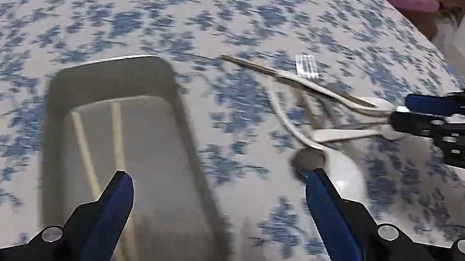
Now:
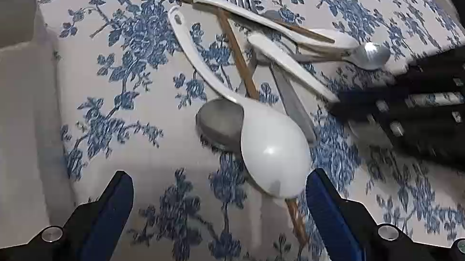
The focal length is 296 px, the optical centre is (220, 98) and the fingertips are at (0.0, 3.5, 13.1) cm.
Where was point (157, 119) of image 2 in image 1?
[263, 161]
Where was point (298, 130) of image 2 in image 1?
[357, 168]
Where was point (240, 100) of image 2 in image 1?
[321, 147]
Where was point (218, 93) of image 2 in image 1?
[304, 143]
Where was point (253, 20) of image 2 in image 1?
[319, 91]
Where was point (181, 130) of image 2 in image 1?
[280, 168]
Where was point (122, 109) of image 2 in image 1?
[237, 154]
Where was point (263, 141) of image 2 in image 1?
[340, 174]
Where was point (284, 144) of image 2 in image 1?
[352, 176]
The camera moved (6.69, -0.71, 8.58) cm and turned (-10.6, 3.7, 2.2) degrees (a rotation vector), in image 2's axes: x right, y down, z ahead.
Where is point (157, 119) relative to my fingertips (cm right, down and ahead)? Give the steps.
In image 1: (263, 161)
Lens distortion: small
With the camera's turn undone = (263, 161) rotated by (10.6, -3.7, -2.2) degrees = (244, 104)
Parallax in x = 244 - 157 = 87 px
Pixels from centre = 244 - 220 = 24 px
Depth = (focal length · move right - pixels from centre · move ahead) / parallax = (296 · 6.69 - 24 · 8.58) / 87 = (1980.24 - 205.92) / 87 = 1774.32 / 87 = 20.4 cm
Right of the camera = (x - centre x) · depth / focal length = (157 - 220) · 20.4 / 296 = -4.3 cm
Down from the camera = (y - centre y) · depth / focal length = (119 - 98) · 20.4 / 296 = 1.4 cm
From the fingertips = (right, down, depth) - fingertips = (-4.3, 1.4, 20.4) - (0.0, 3.5, 13.1) = (-4.3, -2.1, 7.3) cm
Between the fingers? no
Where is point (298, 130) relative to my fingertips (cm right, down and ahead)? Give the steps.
In image 1: (357, 168)
Lens distortion: too large to triangulate
Depth by eye ≈ 18.5 cm
Right of the camera = (x - centre x) · depth / focal length = (298 - 220) · 18.5 / 296 = 4.9 cm
Down from the camera = (y - centre y) · depth / focal length = (130 - 98) · 18.5 / 296 = 2.0 cm
From the fingertips = (right, down, depth) - fingertips = (4.9, 2.0, 18.5) - (0.0, 3.5, 13.1) = (4.9, -1.5, 5.4) cm
Between the fingers? no
